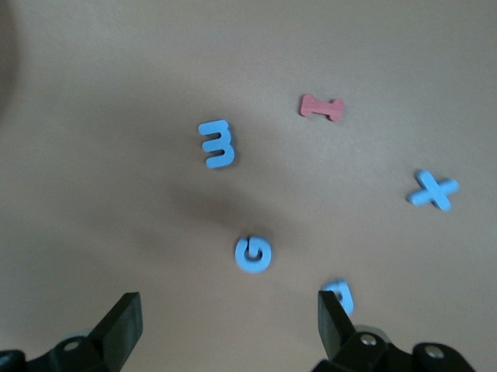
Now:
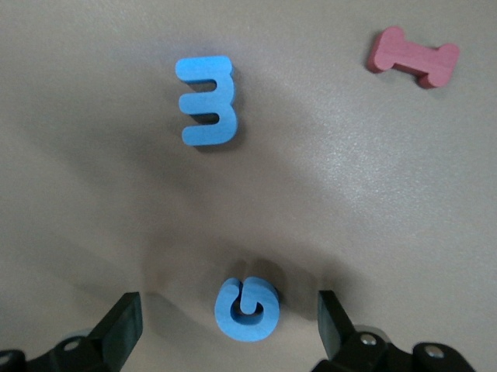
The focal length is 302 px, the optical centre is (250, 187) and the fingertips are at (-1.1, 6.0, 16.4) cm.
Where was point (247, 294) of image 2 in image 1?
[252, 245]
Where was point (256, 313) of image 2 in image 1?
[258, 256]
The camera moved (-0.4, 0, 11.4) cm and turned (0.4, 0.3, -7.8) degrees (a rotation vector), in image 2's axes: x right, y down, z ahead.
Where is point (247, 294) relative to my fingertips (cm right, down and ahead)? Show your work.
Same point in image 1: (252, 245)
Lens distortion: small
Without the rotation = (252, 245) rotated by (-0.4, -0.3, 7.8) degrees = (242, 247)
Shift in y = 247 − 294 = -47 px
Pixels from centre = 247 − 187 = 60 px
Depth = (focal length × move down − pixels from centre × move ahead) / shift = (302 × 0 − 60 × 11.4) / (-47) = (0 − 684) / (-47) = -684 / (-47) = 14.6 cm
Right of the camera = (x − centre x) × depth / focal length = (247 − 250) × 14.6 / 302 = -0.1 cm
Down from the camera = (y − centre y) × depth / focal length = (294 − 187) × 14.6 / 302 = 5.2 cm
From the fingertips = (right, down, depth) − fingertips = (-0.1, 5.2, 14.6) − (-1.1, 6.0, 16.4) = (1.0, -0.8, -1.8) cm
Between the fingers? yes
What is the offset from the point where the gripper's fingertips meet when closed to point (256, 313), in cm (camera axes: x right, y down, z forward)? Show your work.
Same point in image 1: (258, 256)
Lens distortion: small
Without the rotation = (258, 256) rotated by (-0.4, -0.3, 7.8) degrees = (247, 259)
Shift in y = 259 − 313 = -54 px
Pixels from centre = 259 − 187 = 72 px
Depth = (focal length × move down − pixels from centre × move ahead) / shift = (302 × 0 − 72 × 11.4) / (-54) = (0 − 820.8) / (-54) = -820.8 / (-54) = 15.2 cm
Right of the camera = (x − centre x) × depth / focal length = (256 − 250) × 15.2 / 302 = 0.3 cm
Down from the camera = (y − centre y) × depth / focal length = (313 − 187) × 15.2 / 302 = 6.3 cm
From the fingertips = (right, down, depth) − fingertips = (0.3, 6.3, 15.2) − (-1.1, 6.0, 16.4) = (1.4, 0.3, -1.2) cm
Between the fingers? yes
